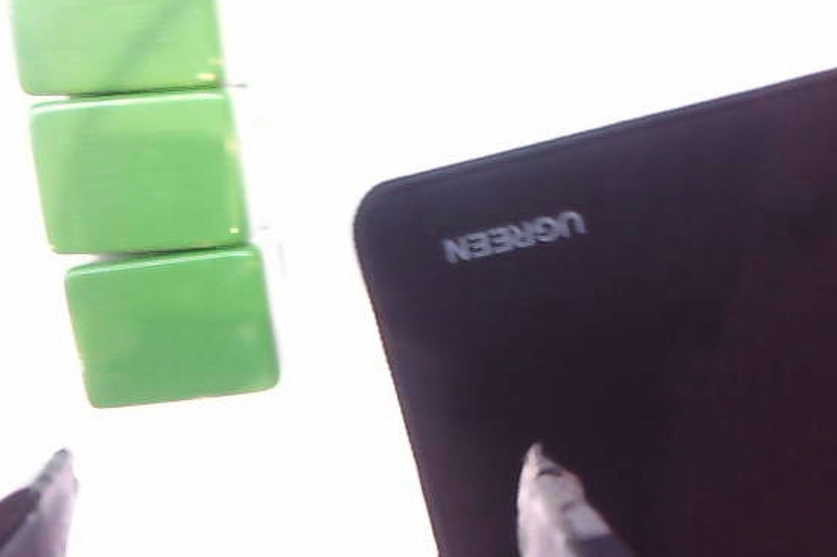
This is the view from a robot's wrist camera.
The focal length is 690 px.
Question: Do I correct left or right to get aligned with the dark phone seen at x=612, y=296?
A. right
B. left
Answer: A

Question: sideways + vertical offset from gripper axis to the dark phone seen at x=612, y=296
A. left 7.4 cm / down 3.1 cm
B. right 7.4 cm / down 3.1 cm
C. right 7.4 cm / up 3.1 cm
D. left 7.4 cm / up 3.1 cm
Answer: B

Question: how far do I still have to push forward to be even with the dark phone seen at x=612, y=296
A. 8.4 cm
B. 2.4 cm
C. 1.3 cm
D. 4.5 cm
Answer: A

